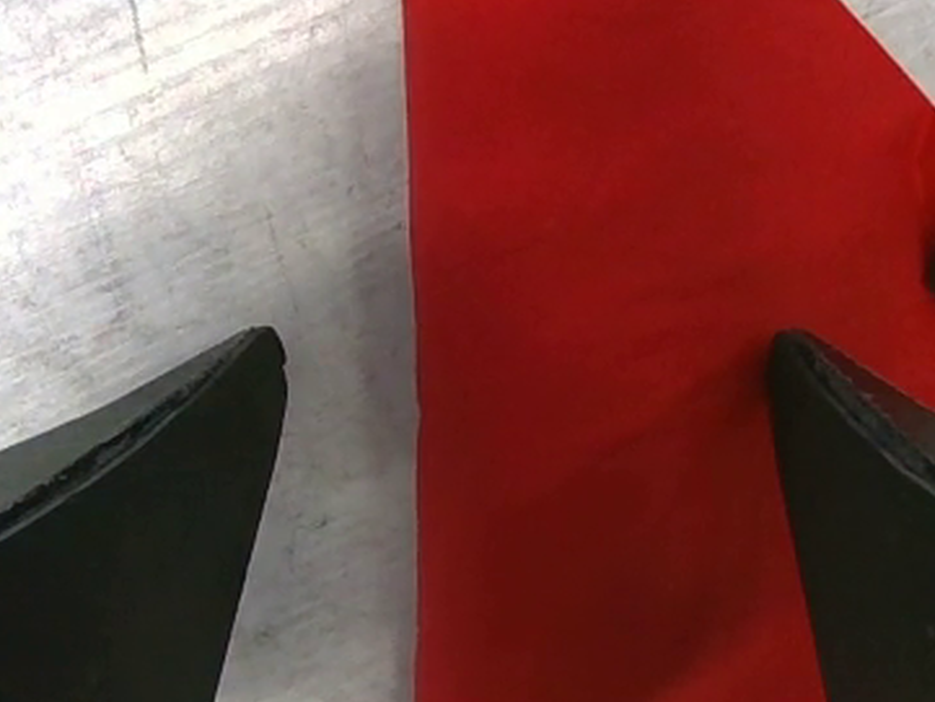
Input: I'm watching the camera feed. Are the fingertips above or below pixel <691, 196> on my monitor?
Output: below
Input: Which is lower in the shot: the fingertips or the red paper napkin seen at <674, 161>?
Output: the fingertips
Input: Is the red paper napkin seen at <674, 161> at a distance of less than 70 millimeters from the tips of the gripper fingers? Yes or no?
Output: yes
